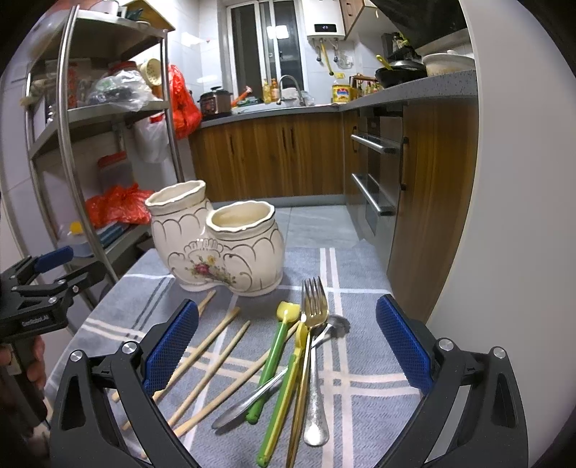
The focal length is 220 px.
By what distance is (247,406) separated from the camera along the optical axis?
143 millimetres

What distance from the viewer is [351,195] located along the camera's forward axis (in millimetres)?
1435

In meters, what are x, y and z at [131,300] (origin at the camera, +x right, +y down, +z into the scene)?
(-0.236, 0.093, 0.264)

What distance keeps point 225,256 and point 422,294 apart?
0.463 metres

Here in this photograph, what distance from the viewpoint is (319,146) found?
1.515m

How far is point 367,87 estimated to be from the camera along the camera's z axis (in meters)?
1.426

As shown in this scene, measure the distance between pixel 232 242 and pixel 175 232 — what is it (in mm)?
71

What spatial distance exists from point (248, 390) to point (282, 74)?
239.5 centimetres

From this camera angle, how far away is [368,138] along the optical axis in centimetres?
83.5

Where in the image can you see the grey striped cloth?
(364, 392)

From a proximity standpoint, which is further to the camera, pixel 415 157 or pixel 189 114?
pixel 189 114

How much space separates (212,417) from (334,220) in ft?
4.841

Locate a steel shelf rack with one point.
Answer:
[72,143]

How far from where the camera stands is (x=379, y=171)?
751 millimetres

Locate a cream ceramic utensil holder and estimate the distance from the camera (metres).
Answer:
(219, 245), 0.231 metres

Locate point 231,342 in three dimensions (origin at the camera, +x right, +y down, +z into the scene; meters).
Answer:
(-0.059, 0.107, 0.206)

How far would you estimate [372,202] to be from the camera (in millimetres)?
758

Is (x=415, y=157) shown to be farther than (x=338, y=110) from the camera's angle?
No

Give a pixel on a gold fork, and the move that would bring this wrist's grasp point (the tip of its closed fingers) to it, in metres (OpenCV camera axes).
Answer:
(313, 313), offset (0.025, 0.041, 0.091)

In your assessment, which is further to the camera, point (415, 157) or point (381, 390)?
point (415, 157)

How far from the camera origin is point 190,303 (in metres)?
0.099
